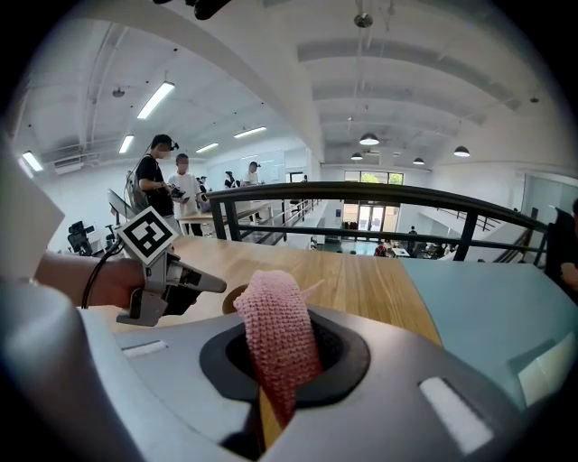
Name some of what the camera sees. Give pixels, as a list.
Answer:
- pink knitted cloth (280, 339)

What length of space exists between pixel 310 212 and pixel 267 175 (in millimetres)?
2542

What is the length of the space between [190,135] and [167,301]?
7.23 metres

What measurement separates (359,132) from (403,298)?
691.0 centimetres

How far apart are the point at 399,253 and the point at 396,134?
5.17 m

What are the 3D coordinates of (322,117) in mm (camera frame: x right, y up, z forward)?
(1290, 4315, 4019)

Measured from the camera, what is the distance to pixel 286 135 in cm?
458.6

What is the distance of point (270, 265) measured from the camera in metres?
0.47

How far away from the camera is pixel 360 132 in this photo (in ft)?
15.19

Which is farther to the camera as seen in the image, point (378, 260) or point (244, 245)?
point (244, 245)

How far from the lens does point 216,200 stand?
83.0cm

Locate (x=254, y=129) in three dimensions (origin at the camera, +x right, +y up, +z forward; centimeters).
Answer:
(-107.3, 342.1, 370.3)

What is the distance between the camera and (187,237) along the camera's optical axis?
0.79m

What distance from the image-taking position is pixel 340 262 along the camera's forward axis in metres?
0.46

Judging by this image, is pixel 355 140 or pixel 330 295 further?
pixel 355 140

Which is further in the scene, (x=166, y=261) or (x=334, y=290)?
(x=334, y=290)

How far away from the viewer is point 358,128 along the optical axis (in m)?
4.38

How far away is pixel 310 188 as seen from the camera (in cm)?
61.5
